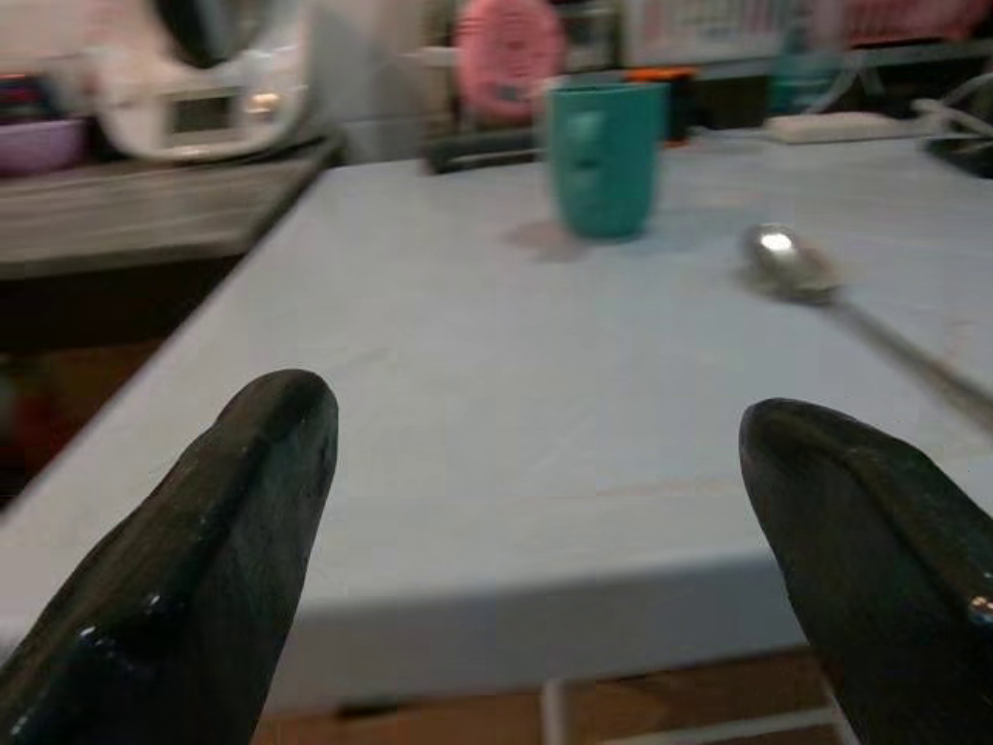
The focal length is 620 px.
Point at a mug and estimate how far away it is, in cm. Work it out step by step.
Pixel: (604, 137)
Opposite edges: (541, 146), (657, 165)
Size in the image = √((657 - 541)² + (165 - 146)²) = 118 px
Actual size ≈ 7.8 cm
Depth = focal length × actual size / size in the image = 620 × 7.8 / 118 = 41.0 cm
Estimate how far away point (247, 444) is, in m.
0.073
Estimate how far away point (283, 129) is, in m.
0.850
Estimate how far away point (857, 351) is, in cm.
26.5
